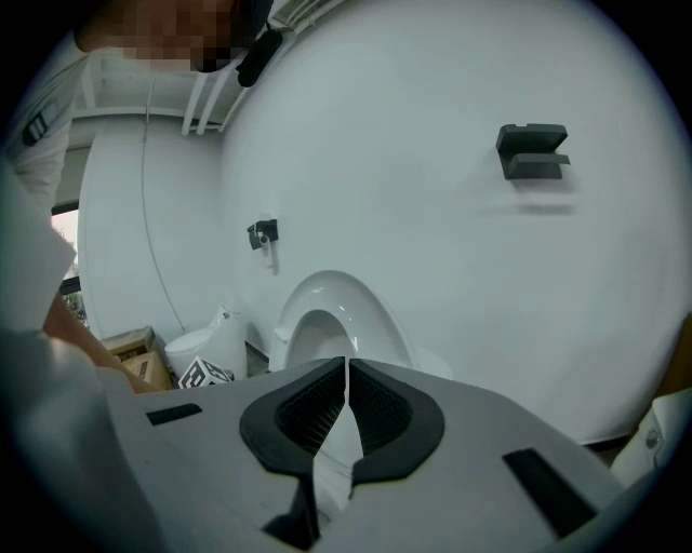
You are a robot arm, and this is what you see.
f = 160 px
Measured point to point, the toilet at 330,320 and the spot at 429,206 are 0.384 m apart.
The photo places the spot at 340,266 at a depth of 0.607 m.
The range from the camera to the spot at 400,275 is 0.477 m.
